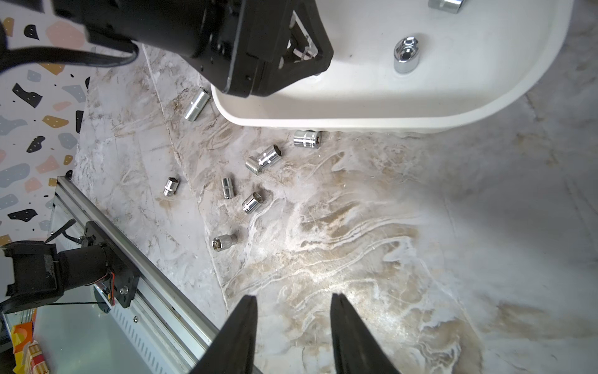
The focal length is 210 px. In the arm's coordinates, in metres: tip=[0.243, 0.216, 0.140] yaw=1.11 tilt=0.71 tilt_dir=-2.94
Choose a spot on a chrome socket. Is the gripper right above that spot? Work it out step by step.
Chrome socket: pixel (254, 200)
Going straight down, the gripper lands at: (355, 250)
Gap right in the picture ≈ -0.112 m
Gap up in the picture ≈ 0.045 m
Picture right, in the arm's axes = (cos(yaw), sin(yaw)) = (cos(1.11), sin(1.11)) = (0.445, 0.896)
Picture up, in the arm's axes = (-sin(yaw), cos(yaw)) = (-0.896, 0.445)
Move = gap right × picture right + gap up × picture up = -0.112 × (0.445, 0.896) + 0.045 × (-0.896, 0.445) = (-0.090, -0.080) m
Goal = tip + move = (0.243, 0.216) + (-0.090, -0.080) = (0.153, 0.136) m
Distance to move = √((-0.090)² + (-0.080)²) = 0.120 m
Lined up (within 0.02 m)? 0.120 ≥ 0.02, so no
